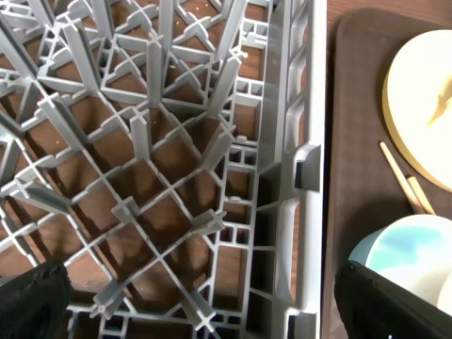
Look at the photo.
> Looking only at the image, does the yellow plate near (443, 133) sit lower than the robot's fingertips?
no
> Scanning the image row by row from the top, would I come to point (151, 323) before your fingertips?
no
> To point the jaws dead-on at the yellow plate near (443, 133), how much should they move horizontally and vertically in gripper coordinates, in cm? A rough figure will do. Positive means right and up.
[25, -3]
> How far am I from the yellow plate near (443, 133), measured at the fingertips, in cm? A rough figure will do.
34
